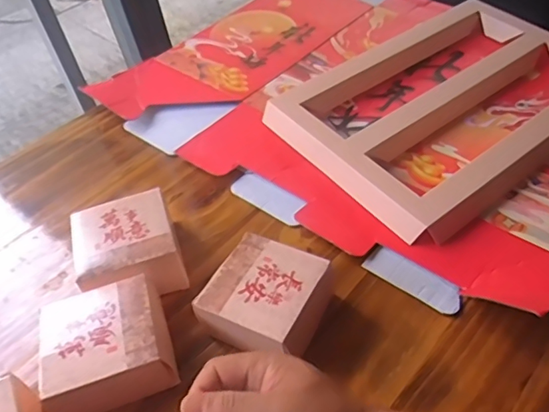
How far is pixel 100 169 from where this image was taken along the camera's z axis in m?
0.654

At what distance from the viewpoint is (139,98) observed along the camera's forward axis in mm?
717

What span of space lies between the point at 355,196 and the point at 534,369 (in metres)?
0.243

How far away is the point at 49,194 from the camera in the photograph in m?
0.635

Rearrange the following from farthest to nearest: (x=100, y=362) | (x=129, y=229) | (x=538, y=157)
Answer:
1. (x=538, y=157)
2. (x=129, y=229)
3. (x=100, y=362)

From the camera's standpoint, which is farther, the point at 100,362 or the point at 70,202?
the point at 70,202

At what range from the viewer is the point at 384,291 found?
485 millimetres

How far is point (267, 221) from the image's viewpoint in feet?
1.841

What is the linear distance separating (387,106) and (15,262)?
1.478 ft

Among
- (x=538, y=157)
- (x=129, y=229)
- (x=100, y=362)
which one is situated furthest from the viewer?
(x=538, y=157)

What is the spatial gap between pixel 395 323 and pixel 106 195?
1.156 ft

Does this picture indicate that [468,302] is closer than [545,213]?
Yes

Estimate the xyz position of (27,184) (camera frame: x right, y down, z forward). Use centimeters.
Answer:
(-28.1, -2.5, 65.1)

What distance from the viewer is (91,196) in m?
0.618

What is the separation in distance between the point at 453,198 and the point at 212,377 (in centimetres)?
30.3

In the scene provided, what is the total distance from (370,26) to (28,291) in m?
0.591

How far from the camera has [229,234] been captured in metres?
0.558

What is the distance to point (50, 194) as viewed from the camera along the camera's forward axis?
2.083 feet

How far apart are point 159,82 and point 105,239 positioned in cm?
30.8

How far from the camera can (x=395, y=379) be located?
0.425 m

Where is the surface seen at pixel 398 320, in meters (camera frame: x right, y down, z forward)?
(0.113, 0.104, 0.462)

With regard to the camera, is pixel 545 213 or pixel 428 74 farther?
pixel 428 74

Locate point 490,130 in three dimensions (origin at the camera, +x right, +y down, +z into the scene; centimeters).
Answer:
(26.5, -9.2, 60.8)
